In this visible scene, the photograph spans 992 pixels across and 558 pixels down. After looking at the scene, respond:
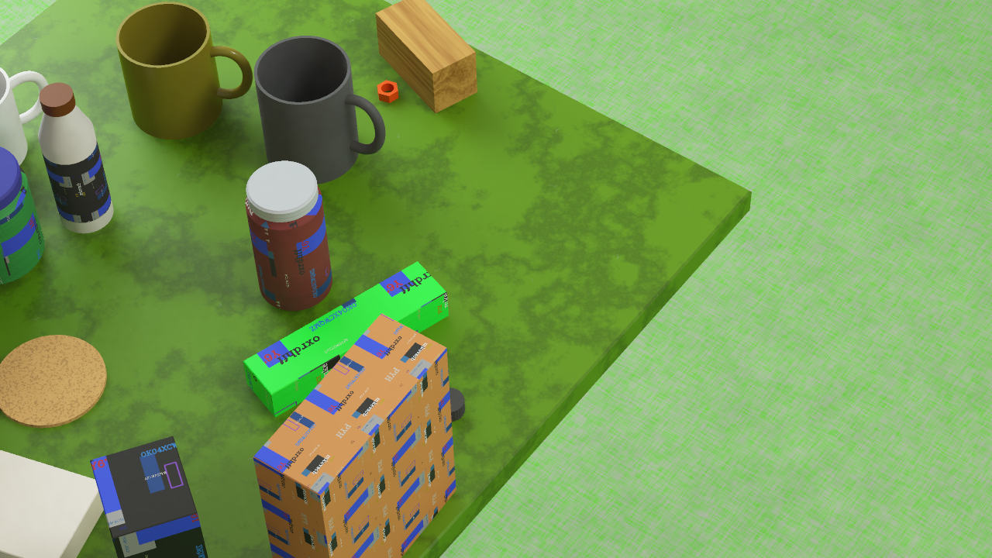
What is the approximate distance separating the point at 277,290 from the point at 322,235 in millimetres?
70

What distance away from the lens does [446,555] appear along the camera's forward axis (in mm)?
2609

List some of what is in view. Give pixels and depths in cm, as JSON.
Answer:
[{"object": "bottle", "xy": [73, 162], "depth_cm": 191.2}, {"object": "box", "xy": [363, 452], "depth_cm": 159.2}]

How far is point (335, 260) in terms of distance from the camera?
196.0 cm

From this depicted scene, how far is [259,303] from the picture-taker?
192.9cm

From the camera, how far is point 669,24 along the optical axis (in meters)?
3.188

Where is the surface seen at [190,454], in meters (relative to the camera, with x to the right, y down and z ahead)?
(-0.262, 0.151, 1.826)

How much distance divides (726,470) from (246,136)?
0.899 meters

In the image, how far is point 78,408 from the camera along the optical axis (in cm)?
185.4

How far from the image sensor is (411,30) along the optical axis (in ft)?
6.790

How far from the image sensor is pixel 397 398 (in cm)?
161.1

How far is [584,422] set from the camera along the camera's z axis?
8.955ft

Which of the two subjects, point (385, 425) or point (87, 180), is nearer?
point (385, 425)

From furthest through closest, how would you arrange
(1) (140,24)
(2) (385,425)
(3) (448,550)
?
(3) (448,550), (1) (140,24), (2) (385,425)

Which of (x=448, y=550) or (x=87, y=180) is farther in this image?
(x=448, y=550)

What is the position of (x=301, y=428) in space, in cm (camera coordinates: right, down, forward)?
(-14.6, 11.2, 159.6)

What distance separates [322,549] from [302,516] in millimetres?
37

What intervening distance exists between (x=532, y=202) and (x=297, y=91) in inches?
9.95
